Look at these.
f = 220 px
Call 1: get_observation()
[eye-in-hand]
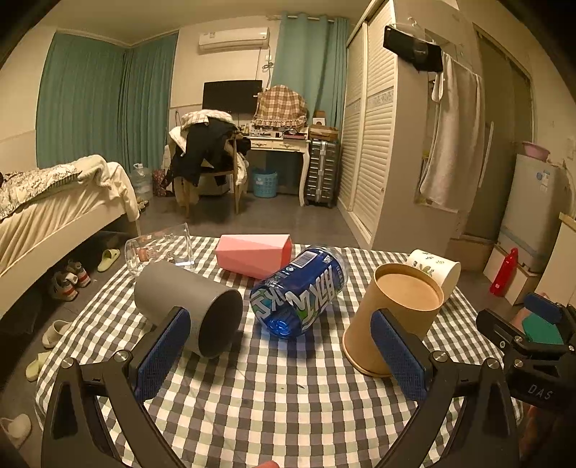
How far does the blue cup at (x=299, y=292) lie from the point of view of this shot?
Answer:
about 198 mm
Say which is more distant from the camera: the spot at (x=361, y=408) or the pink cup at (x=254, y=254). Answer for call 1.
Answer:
the pink cup at (x=254, y=254)
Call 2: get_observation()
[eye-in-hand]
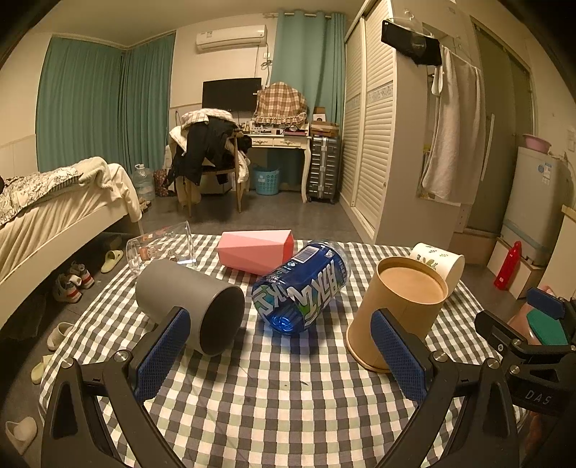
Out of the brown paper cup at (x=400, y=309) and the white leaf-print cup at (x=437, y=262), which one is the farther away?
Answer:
the white leaf-print cup
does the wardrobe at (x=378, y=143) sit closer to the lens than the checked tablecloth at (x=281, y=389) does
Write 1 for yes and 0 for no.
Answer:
0
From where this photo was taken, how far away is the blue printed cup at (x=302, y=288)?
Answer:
about 196 mm
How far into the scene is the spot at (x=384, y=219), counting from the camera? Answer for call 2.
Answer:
about 1219 mm
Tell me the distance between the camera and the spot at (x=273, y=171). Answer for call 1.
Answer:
about 2542 mm
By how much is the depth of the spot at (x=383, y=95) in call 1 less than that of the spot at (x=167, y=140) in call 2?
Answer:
1426 mm
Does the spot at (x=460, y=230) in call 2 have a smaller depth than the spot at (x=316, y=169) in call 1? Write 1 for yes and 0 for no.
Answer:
1
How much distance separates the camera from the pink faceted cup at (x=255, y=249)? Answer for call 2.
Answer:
about 286 mm
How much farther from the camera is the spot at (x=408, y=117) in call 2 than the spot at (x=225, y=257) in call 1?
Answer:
615 mm
